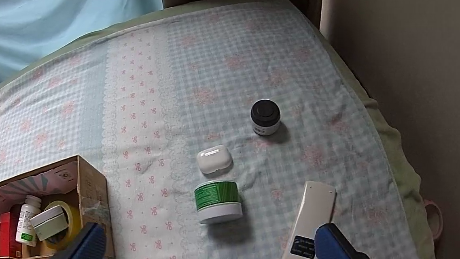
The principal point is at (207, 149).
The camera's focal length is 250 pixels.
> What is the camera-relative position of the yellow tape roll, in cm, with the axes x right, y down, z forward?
(-24.8, 11.4, 40.2)
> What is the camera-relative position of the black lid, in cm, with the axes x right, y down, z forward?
(10.3, -6.8, 43.6)
